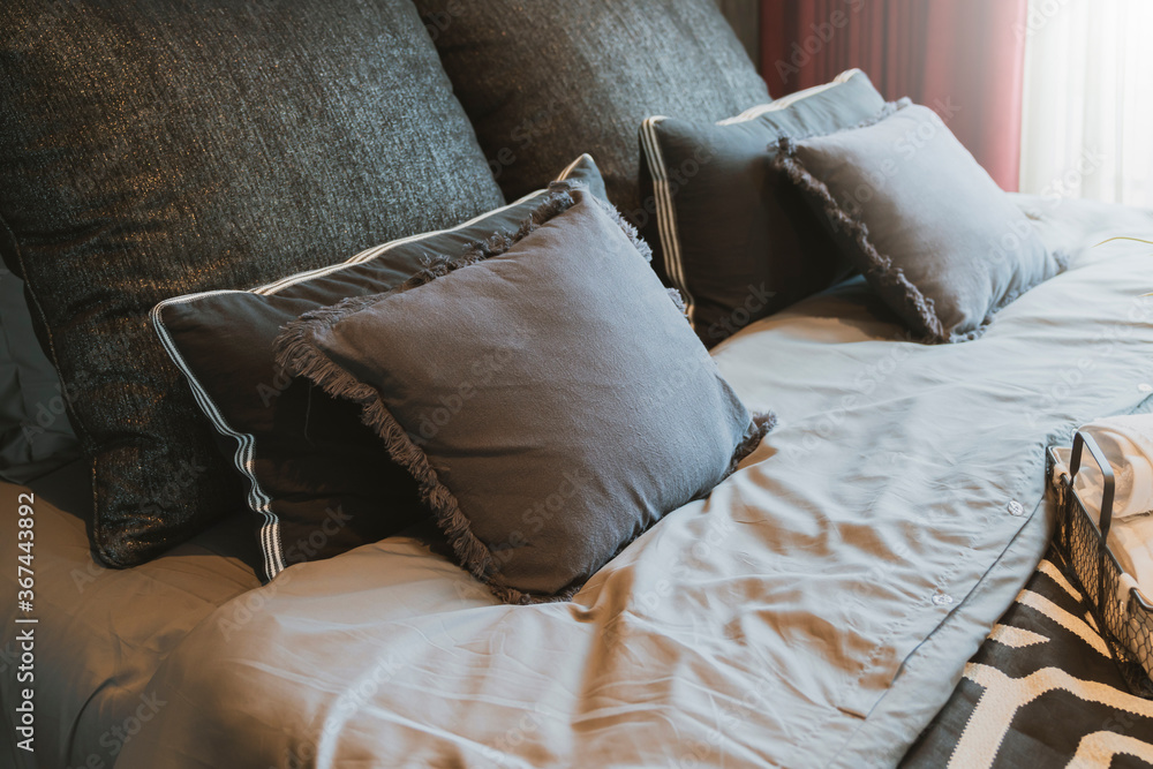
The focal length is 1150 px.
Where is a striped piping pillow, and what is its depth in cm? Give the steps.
Pixel: (301, 421)
Edges: (263, 577), (578, 158)
Span in the image = sqrt((578 - 263)**2 + (577 - 158)**2) = 524 px
Real span ~ 52.2 cm
Depth = focal length * real span / span in the image = 1150 * 52.2 / 524 = 114.6 cm
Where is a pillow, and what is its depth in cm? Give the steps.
Pixel: (536, 396)
Edges: (311, 313), (730, 472)
Span in the image = sqrt((730 - 311)**2 + (472 - 313)**2) = 448 px
Real span ~ 42.8 cm
Depth = focal length * real span / span in the image = 1150 * 42.8 / 448 = 109.9 cm
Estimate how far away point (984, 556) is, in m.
1.047
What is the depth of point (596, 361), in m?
1.132
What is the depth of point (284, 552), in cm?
114.4
